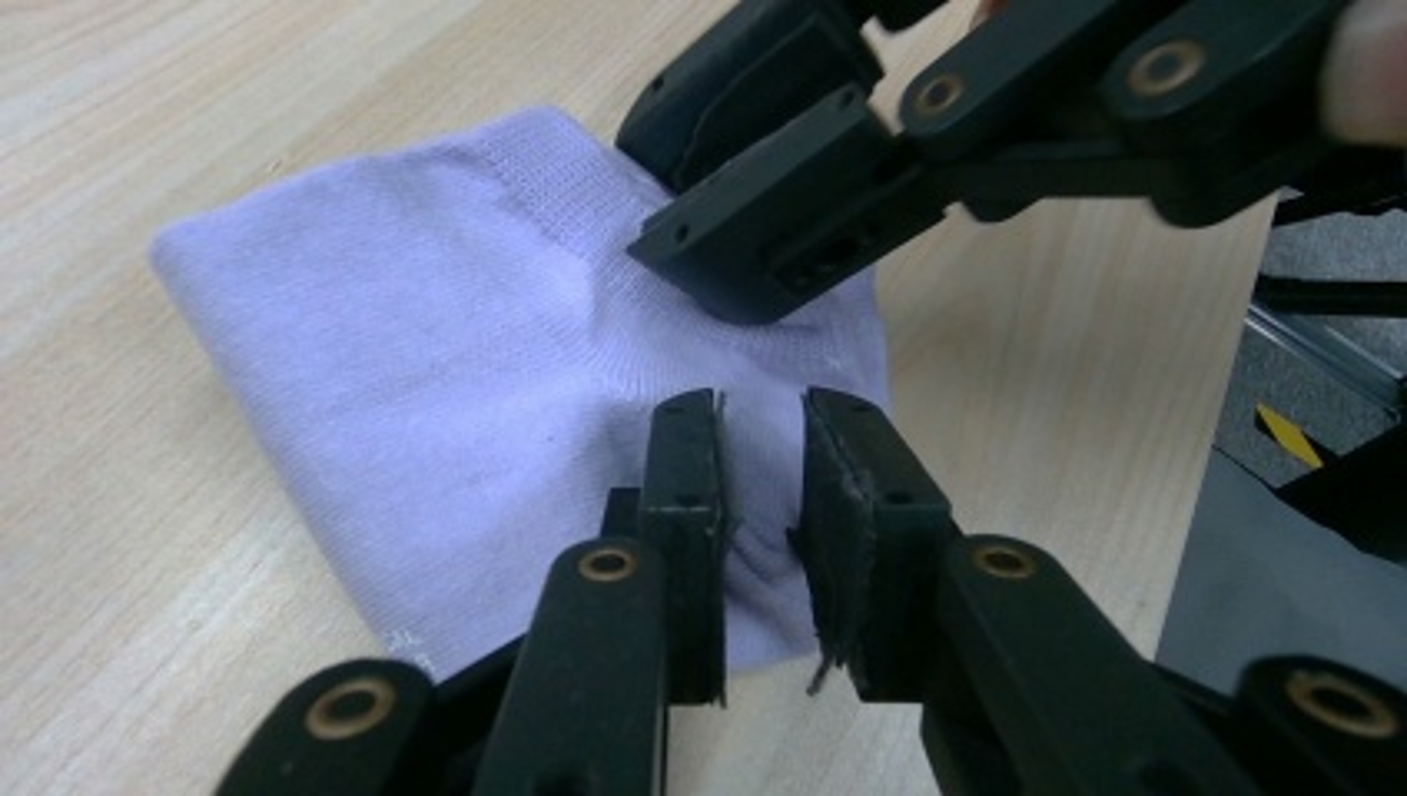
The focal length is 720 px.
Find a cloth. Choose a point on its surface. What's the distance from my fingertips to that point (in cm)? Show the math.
Where the fingertips would meet: at (764, 446), depth ~ 11.4 cm
Cloth: at (452, 349), depth ~ 9.5 cm
Forward = object depth - fingertip depth = 9.5 - 11.4 = -1.9 cm
Right of the fingertips ~ -4.3 cm
Down from the fingertips ~ -1.4 cm
Total distance = sqrt(forward**2 + right**2 + down**2) = sqrt((-1.9)**2 + (-4.3)**2 + (-1.4)**2) = 4.9 cm
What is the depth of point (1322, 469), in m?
0.37
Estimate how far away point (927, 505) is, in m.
0.07
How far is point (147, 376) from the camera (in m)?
0.11
